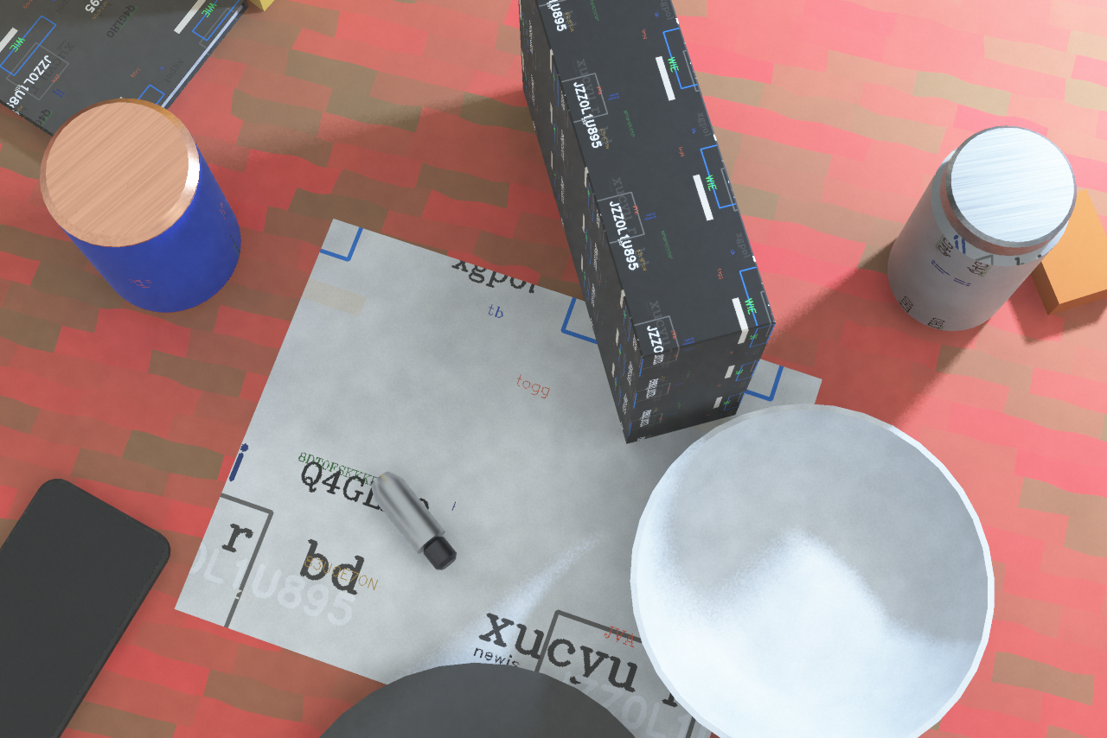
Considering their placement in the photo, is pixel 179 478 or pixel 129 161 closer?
pixel 129 161

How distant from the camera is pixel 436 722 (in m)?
0.777

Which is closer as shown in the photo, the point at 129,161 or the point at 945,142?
the point at 129,161

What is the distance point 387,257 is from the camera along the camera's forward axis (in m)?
0.851

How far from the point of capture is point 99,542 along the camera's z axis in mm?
804

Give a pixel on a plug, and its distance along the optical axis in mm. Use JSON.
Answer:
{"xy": [412, 519], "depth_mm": 796}

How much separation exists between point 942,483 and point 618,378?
163 mm

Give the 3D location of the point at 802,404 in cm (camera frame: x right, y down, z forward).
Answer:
(12.0, 1.7, 78.4)

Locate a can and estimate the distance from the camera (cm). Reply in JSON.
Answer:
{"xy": [141, 204], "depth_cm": 74.2}

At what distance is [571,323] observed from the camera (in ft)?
2.758

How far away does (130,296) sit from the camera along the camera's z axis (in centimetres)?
82.2

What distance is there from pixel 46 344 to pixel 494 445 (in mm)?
239

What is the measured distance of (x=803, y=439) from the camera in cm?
79.9

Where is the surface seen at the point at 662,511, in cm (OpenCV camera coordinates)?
(5.3, 6.9, 78.2)

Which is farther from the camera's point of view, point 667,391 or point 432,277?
point 432,277

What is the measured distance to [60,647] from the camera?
31.10 inches

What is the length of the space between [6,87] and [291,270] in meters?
0.185

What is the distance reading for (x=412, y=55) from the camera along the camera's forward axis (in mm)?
882

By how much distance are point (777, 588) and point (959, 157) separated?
22.8 centimetres
